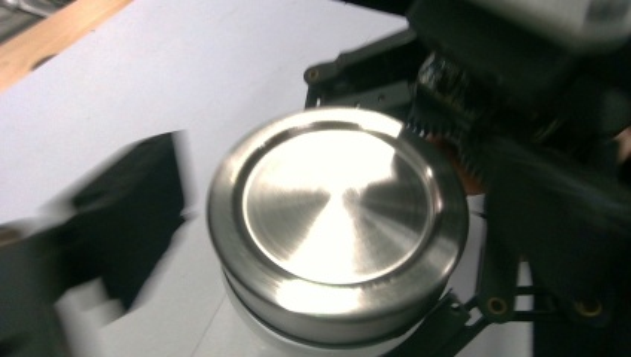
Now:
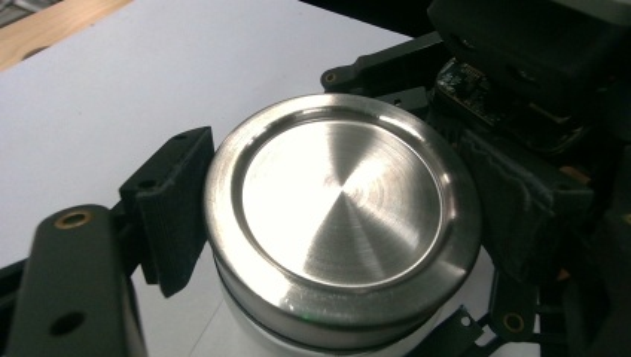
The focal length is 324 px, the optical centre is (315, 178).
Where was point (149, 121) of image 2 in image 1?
[153, 122]
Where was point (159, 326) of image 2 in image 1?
[175, 311]
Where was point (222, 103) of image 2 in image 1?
[221, 100]
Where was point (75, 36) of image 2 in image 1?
[78, 43]
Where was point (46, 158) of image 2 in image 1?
[62, 163]
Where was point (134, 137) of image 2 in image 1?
[140, 138]
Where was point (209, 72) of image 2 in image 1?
[207, 69]
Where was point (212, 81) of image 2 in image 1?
[210, 78]
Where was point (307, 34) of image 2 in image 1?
[301, 24]
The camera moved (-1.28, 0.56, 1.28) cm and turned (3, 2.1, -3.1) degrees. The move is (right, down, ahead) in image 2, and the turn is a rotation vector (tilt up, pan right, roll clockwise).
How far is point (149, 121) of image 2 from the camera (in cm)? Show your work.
Same point in image 1: (153, 122)
Lens distortion: small
Corrected for the turn = (153, 122) rotated by (-3, -2.1, 3.1) degrees = (142, 129)
Disparity in y = 129 - 121 = 8 px, too small to triangulate
Estimated depth ≈ 28.5 cm
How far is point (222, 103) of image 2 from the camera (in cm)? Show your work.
Same point in image 1: (221, 100)
Lens distortion: small
Corrected for the turn = (221, 100) rotated by (-3, -2.1, 3.1) degrees = (213, 112)
Disparity in x = 213 - 222 = -9 px, too small to triangulate
Estimated depth ≈ 30.9 cm
